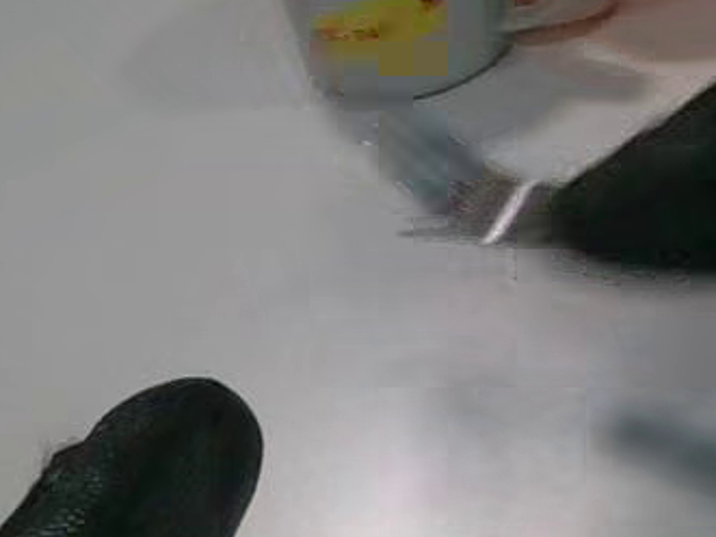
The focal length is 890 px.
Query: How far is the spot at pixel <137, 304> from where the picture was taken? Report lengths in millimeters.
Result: about 255 millimeters
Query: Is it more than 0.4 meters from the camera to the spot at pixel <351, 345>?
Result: no
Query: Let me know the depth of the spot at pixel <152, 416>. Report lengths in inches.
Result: about 3 inches
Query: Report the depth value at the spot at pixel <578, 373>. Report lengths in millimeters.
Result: about 202 millimeters
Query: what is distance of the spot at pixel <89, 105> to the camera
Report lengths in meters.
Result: about 0.33 meters
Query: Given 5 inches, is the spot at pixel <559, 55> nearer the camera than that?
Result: no
